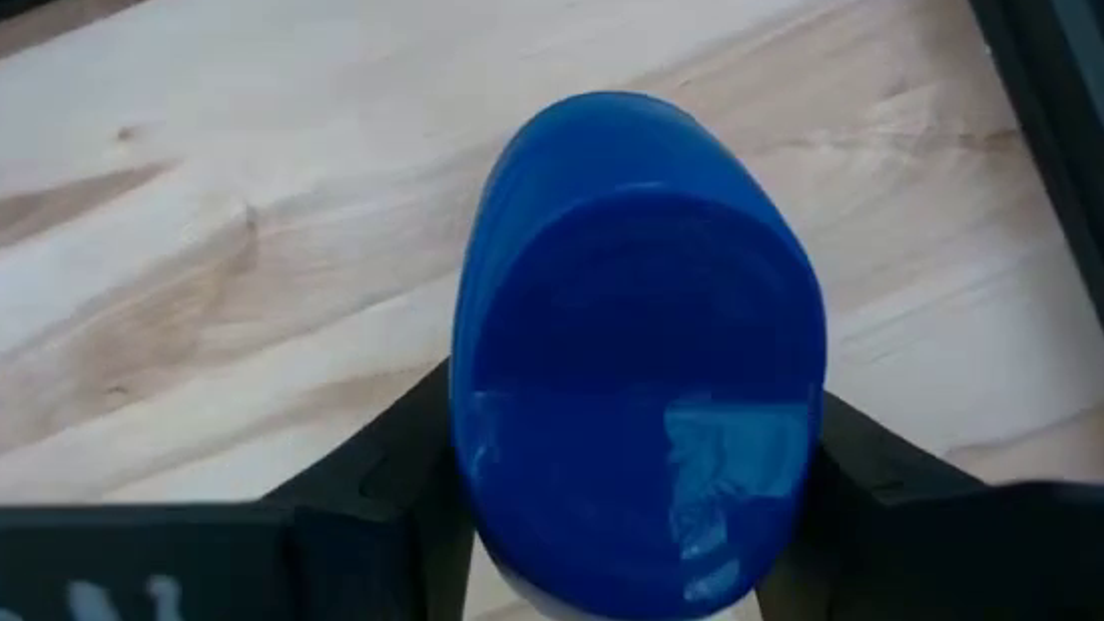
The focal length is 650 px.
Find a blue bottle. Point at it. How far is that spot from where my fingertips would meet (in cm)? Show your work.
Where the fingertips would meet: at (590, 378), depth ≈ 10.9 cm
Blue bottle: at (642, 329), depth ≈ 7.0 cm
Forward = object depth - fingertip depth = 7.0 - 10.9 = -3.9 cm
Right of the fingertips ≈ 0.2 cm
Down from the fingertips ≈ -1.2 cm
Total distance = √(forward² + right² + down²) = √((-3.9)² + 0.2² + (-1.2)²) = 4.1 cm
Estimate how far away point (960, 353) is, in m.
0.154
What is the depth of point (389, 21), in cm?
15.6
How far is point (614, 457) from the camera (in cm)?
7.0
